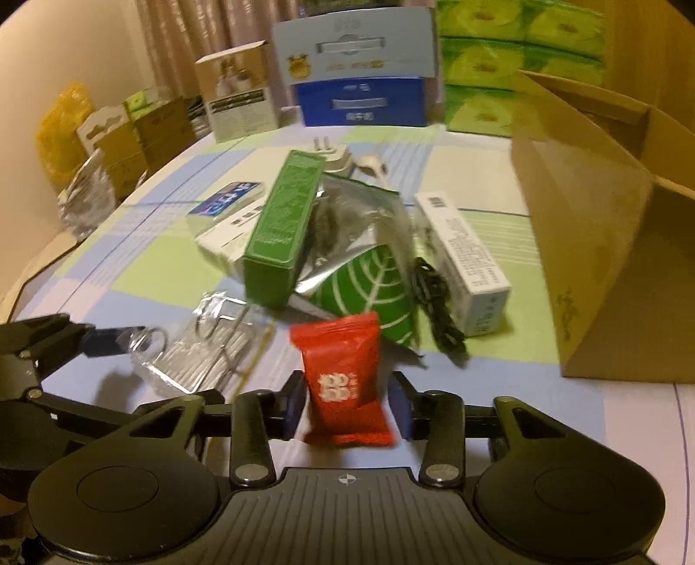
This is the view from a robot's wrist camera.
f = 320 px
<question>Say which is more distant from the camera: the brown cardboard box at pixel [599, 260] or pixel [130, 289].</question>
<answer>That would be pixel [130, 289].</answer>
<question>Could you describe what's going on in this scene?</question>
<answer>A black robotic gripper is reaching toward a small packet standing on a table with a checked cloth. Behind it is a jumble of small boxes, a coiled cable and a shiny pouch, with larger boxes and stacked packages further back.</answer>
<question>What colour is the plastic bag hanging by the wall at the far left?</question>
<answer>The bag over there is yellow.</answer>
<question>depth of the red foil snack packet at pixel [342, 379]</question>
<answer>Roughly 13.3 centimetres.</answer>
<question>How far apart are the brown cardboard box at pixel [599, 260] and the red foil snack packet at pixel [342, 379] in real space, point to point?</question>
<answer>About 13.7 centimetres.</answer>
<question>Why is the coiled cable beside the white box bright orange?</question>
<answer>The coiled cable is actually black, not orange.</answer>
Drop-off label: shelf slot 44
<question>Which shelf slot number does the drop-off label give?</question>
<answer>Slot 44.</answer>
